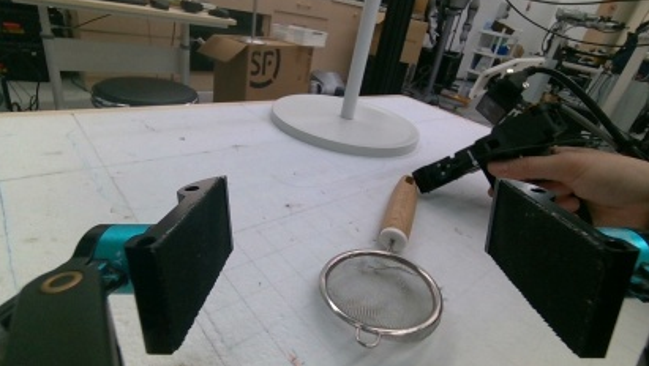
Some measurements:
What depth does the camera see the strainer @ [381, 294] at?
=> 0.21 metres
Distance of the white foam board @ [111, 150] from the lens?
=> 0.31 metres
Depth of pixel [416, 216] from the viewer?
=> 0.30 metres
